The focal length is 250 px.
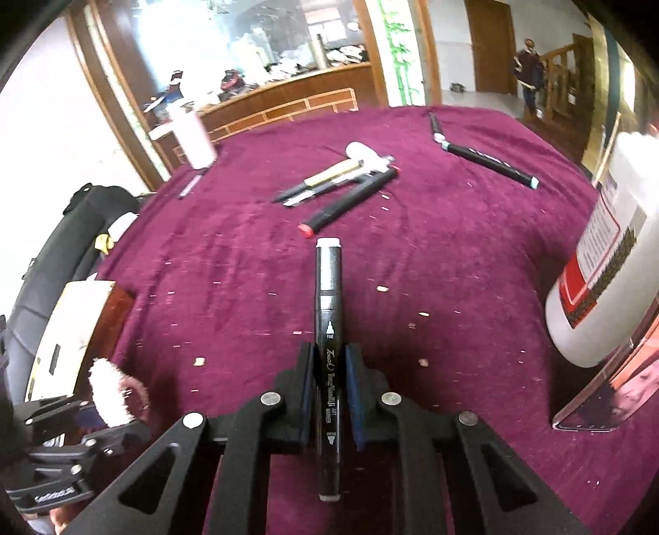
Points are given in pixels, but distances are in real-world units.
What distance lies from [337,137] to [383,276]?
0.329 meters

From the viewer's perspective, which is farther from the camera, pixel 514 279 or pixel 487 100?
pixel 487 100

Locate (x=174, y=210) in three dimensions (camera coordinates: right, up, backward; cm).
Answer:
(-28.6, 13.9, -39.8)

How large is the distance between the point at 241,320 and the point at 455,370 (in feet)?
0.563

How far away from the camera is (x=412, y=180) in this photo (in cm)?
27.3

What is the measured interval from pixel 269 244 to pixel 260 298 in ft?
0.221

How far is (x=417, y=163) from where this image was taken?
297 millimetres

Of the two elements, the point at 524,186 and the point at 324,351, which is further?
the point at 524,186

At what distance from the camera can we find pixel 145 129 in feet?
3.160

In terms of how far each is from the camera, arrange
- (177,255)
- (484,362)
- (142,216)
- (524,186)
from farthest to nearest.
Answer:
(142,216)
(177,255)
(524,186)
(484,362)

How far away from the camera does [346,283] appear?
0.675ft

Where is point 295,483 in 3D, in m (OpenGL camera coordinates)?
(-0.019, -0.125, -0.121)

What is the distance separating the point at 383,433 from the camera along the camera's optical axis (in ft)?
0.220

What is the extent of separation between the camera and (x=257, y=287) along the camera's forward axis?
0.226m

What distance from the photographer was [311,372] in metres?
0.098

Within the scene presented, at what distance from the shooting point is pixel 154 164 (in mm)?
1278

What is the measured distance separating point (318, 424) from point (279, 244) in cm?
18.6

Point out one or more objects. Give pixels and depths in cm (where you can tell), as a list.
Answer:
- black art marker (328, 338): 11.8 cm
- white bottle (610, 264)
